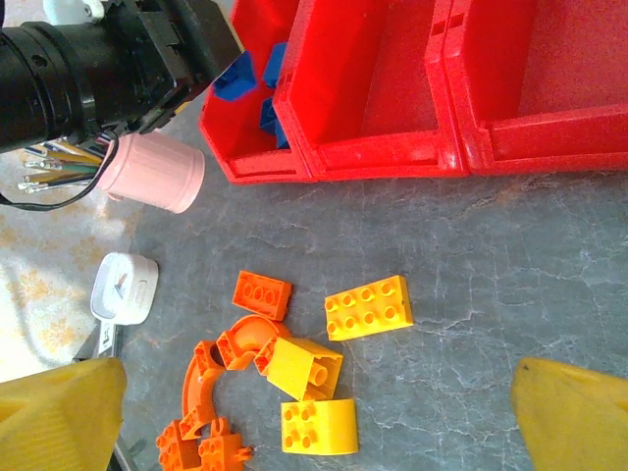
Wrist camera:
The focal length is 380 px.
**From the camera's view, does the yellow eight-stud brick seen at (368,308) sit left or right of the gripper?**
Right.

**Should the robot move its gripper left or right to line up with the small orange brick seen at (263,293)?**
Left.

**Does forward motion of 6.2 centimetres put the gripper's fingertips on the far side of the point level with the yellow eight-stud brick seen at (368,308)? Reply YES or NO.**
NO.

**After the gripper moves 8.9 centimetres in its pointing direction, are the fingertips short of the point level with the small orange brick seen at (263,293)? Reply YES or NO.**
YES.

